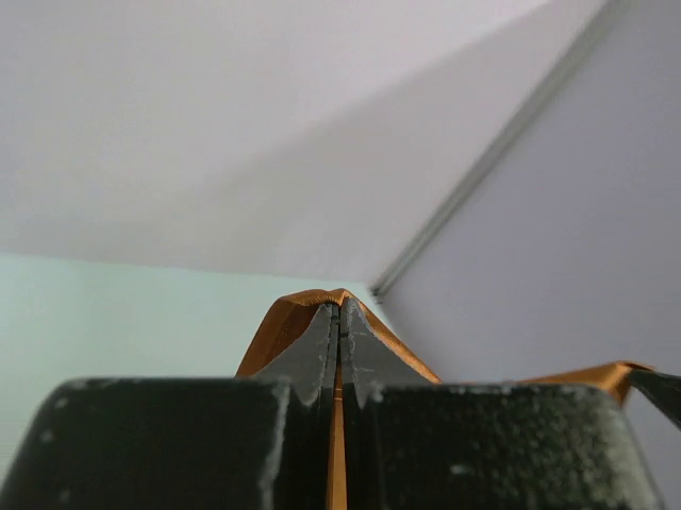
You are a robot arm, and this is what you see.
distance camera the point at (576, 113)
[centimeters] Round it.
83 centimeters, roughly.
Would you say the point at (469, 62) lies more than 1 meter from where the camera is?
No.
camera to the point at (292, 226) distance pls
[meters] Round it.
The point at (292, 226) sits about 0.84 meters away.
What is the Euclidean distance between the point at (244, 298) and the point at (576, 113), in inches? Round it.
~31 inches
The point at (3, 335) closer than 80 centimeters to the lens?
Yes.
